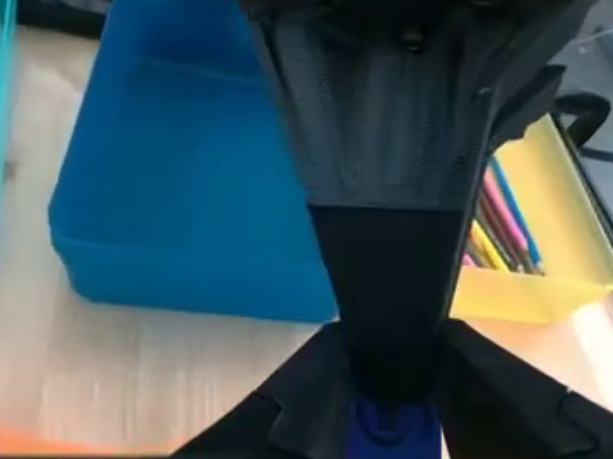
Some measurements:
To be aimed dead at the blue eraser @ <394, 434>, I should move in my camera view down.
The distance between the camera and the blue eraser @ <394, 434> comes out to 103 mm.
